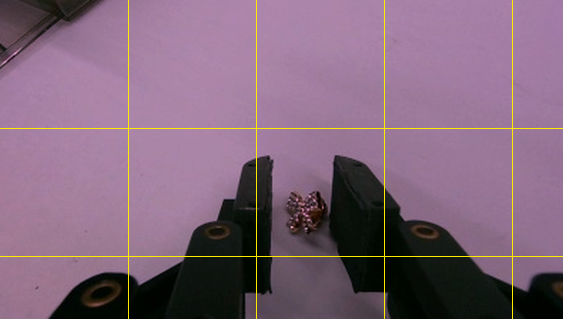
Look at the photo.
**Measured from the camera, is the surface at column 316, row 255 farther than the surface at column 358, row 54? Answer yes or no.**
no

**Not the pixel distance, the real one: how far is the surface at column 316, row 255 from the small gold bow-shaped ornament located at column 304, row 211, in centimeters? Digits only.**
2.0

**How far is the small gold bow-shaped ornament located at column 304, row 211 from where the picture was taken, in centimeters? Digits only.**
9.5

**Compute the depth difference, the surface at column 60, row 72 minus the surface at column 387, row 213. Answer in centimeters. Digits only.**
7.9

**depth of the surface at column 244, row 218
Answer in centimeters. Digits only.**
7.0

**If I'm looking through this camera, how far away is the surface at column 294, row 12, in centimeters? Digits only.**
16.7

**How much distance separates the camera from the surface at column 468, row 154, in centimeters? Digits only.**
12.3

